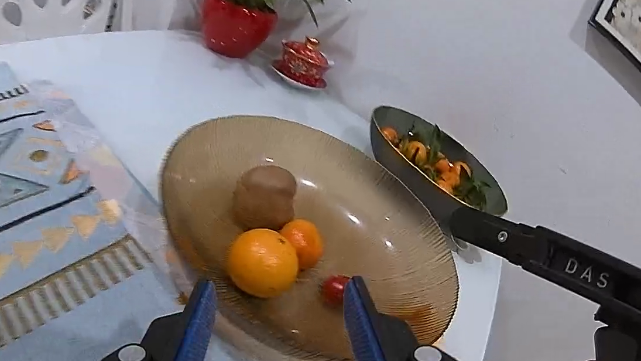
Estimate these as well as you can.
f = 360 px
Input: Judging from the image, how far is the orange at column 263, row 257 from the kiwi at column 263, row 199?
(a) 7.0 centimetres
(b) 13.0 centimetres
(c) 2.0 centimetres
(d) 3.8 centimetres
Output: a
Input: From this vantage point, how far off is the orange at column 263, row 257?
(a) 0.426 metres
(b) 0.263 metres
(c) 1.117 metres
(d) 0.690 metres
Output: b
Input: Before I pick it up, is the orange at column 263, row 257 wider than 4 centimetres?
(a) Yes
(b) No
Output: a
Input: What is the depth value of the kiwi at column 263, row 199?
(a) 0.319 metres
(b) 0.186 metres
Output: a
